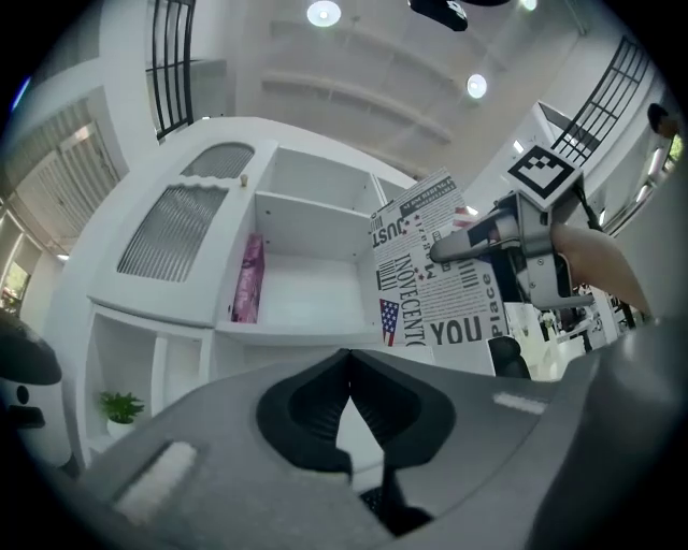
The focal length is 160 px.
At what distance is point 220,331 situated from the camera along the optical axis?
0.202m

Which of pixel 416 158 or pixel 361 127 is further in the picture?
pixel 416 158

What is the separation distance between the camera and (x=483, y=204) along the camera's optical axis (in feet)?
12.476

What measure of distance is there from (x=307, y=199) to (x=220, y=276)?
0.605 metres

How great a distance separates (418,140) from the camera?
10.236 ft

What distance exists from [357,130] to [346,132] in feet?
0.822

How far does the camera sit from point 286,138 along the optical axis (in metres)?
1.206

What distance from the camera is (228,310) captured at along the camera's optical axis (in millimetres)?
259

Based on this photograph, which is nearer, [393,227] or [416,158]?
[393,227]

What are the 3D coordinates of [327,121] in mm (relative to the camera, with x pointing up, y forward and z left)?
(3306, 2803, 406)

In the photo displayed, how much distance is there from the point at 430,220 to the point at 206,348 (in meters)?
0.372

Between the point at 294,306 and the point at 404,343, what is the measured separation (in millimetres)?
382

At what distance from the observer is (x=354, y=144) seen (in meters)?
3.284

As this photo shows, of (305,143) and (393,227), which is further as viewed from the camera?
(305,143)

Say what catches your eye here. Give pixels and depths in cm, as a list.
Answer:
- book (436, 289): 19.5 cm

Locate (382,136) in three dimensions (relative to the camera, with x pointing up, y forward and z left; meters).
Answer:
(3.181, 3.123, -0.856)

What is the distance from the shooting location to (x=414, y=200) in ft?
0.793

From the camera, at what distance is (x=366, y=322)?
0.557 m
